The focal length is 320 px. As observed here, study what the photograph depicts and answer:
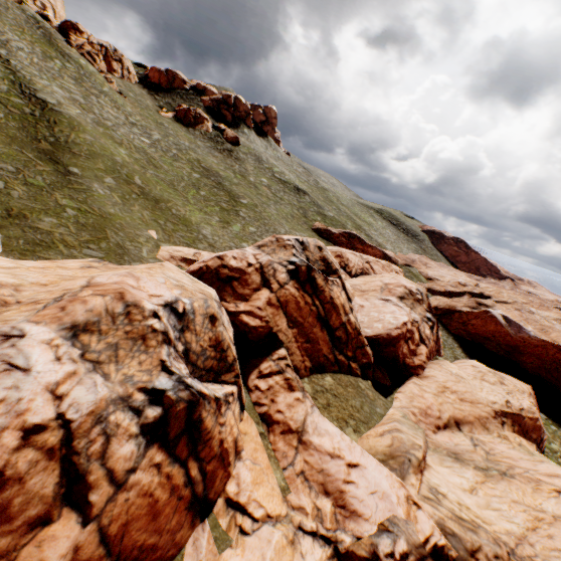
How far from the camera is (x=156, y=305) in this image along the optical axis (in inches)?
538

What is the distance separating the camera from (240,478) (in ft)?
50.8

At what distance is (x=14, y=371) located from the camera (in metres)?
9.39

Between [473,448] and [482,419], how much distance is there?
4.89 meters

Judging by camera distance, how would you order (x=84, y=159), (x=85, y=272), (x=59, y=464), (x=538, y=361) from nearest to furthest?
(x=59, y=464)
(x=85, y=272)
(x=84, y=159)
(x=538, y=361)

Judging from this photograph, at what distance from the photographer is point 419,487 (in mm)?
18610

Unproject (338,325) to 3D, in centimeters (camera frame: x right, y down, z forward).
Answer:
(484, 366, 2651)

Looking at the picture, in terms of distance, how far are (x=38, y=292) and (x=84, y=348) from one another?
526 centimetres

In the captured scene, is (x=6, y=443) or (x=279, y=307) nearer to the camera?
(x=6, y=443)

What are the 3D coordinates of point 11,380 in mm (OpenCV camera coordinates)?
(-7243, 2689, 9117)

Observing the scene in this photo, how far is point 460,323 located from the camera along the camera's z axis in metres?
45.7

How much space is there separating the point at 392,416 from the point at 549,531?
9689 mm

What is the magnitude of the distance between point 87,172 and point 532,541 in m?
40.1

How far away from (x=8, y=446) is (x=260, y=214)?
125ft

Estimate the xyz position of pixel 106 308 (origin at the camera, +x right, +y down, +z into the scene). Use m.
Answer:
(-6.59, 1.03, 12.57)

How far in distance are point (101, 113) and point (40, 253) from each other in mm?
27697

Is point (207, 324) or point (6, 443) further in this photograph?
point (207, 324)

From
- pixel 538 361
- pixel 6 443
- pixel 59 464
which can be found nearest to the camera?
pixel 6 443

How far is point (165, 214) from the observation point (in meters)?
31.2

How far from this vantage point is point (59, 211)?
922 inches

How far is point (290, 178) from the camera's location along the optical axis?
64333 millimetres

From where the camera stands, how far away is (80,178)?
27.5 metres
